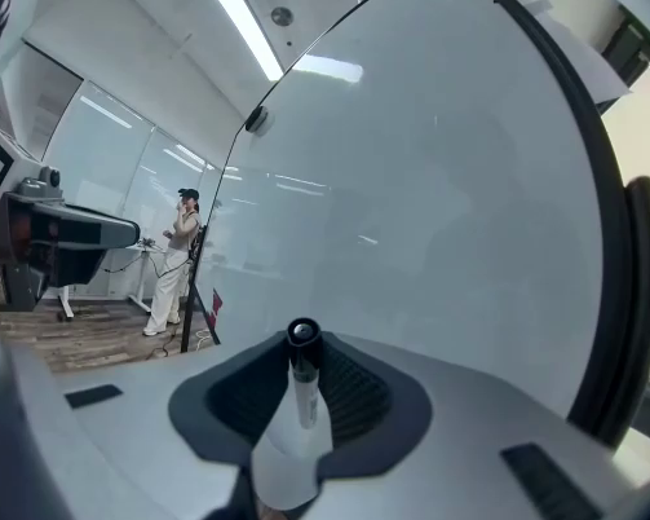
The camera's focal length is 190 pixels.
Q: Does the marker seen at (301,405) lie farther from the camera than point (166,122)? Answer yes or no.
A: no
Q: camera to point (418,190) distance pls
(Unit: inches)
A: approx. 5.8 in
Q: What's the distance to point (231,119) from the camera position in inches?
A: approx. 107.9 in
